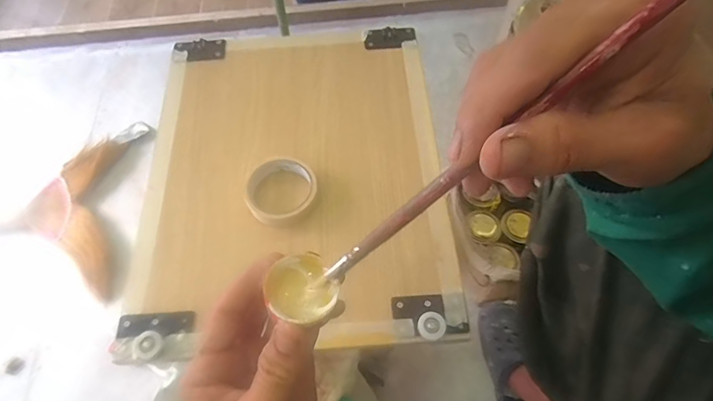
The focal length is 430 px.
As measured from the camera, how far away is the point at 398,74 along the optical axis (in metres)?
0.675

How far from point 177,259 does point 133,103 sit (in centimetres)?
80.6

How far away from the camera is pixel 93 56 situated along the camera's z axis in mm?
1245

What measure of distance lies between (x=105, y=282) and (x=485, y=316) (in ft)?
2.469

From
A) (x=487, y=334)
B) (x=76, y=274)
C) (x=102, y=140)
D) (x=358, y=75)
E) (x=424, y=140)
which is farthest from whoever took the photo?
(x=102, y=140)

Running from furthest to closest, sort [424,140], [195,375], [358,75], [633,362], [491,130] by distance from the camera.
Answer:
[358,75] > [424,140] > [633,362] > [195,375] > [491,130]

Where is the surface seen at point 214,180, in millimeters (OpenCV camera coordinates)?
(-192, -28, 584)

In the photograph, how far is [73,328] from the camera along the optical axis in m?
0.841

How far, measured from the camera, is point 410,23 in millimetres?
1281

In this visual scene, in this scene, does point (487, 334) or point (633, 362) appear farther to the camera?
point (487, 334)

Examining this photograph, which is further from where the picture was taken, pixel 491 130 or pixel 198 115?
pixel 198 115

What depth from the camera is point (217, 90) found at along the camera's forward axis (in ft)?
2.194

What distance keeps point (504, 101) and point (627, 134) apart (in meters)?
0.044

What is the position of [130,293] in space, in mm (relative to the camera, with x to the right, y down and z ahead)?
(-270, 111, 516)

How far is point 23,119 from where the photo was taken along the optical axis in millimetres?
1199

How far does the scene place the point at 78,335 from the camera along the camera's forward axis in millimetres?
833

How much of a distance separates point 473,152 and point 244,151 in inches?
19.66

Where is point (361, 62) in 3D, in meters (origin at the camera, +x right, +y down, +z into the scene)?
(0.009, -0.221, 0.692)

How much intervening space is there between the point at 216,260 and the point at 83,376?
1.595ft

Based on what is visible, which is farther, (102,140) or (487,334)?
(102,140)

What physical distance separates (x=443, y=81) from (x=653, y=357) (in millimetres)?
874

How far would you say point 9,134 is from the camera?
3.875 feet

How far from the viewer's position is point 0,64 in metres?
1.214
